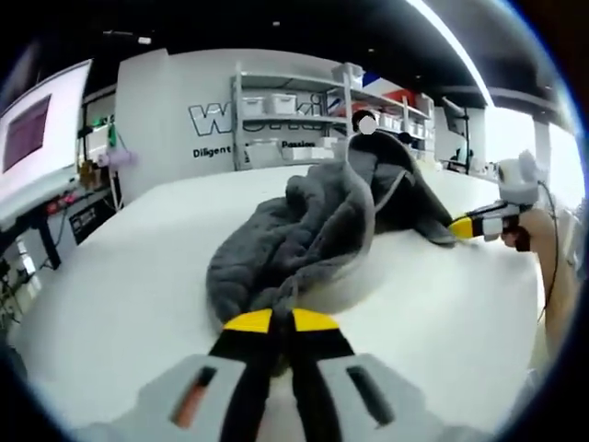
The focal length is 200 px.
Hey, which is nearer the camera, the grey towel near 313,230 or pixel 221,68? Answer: The grey towel near 313,230 is closer.
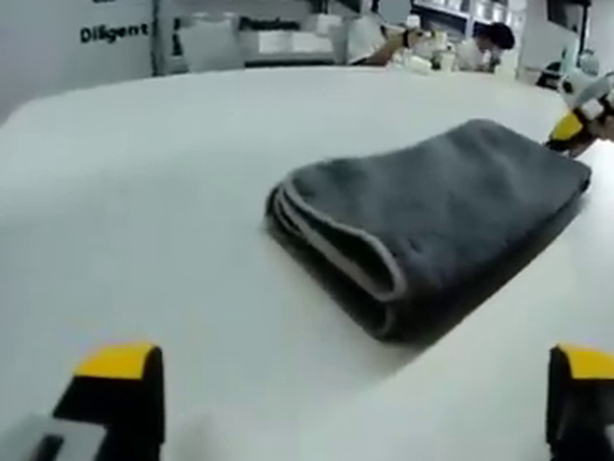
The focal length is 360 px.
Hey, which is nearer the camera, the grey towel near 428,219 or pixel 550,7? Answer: The grey towel near 428,219 is closer.
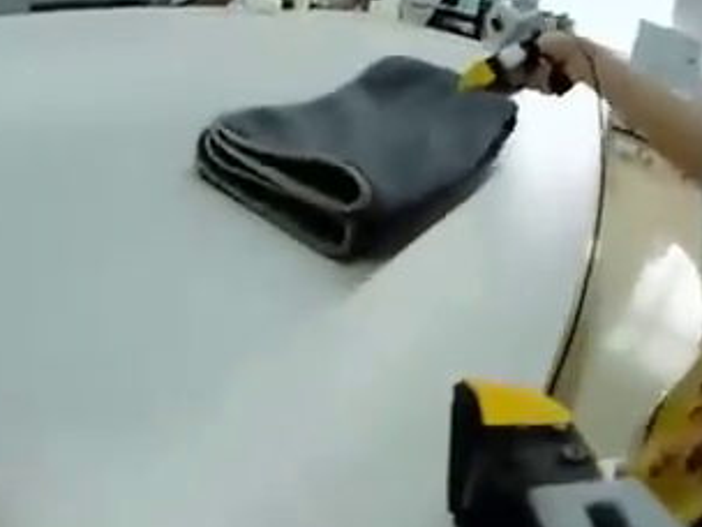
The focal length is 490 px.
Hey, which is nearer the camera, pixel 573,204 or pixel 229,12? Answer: Pixel 573,204 is closer.
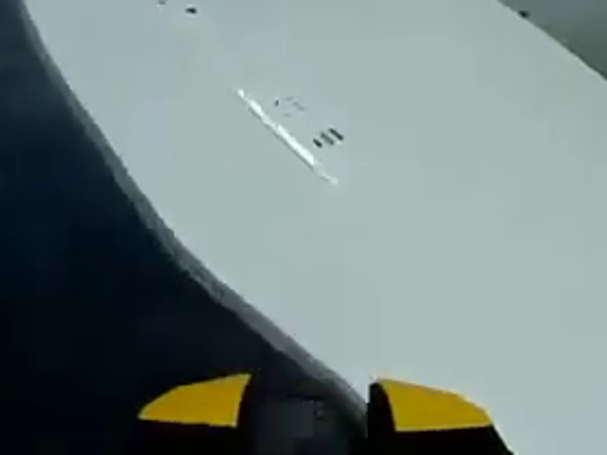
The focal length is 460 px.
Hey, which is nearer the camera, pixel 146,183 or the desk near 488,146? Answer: Pixel 146,183 is closer.
